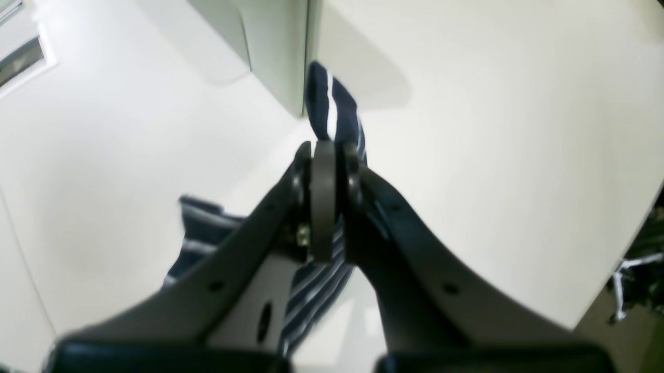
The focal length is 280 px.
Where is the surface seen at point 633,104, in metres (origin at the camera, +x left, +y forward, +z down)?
(-0.488, 0.453, -0.134)

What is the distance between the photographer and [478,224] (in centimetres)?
35.3

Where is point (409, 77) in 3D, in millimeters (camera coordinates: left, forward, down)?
(-116, 431, -166)

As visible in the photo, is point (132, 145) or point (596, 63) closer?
point (132, 145)

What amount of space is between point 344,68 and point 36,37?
17.04 inches

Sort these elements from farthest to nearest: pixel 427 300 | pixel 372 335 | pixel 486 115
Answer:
pixel 486 115 > pixel 372 335 > pixel 427 300

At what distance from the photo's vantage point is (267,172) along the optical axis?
0.350 m

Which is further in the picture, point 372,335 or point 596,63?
point 596,63

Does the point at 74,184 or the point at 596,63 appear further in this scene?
the point at 596,63

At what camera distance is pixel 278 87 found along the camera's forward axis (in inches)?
14.39

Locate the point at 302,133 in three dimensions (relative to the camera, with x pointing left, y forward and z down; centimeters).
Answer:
(4.0, 37.7, -7.0)

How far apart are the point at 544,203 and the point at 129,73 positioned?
580mm

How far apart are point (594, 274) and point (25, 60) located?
30.68 inches

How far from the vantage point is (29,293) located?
0.276 m

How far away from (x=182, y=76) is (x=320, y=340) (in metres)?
0.378

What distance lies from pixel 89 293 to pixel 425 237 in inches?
13.88

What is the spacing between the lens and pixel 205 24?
0.426 m

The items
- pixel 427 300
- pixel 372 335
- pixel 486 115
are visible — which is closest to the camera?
pixel 427 300

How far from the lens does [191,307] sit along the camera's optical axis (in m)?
0.052

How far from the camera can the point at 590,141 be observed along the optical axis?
41.5cm

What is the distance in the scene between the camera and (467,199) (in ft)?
1.196

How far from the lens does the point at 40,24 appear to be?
395 mm

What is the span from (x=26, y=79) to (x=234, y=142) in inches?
11.23
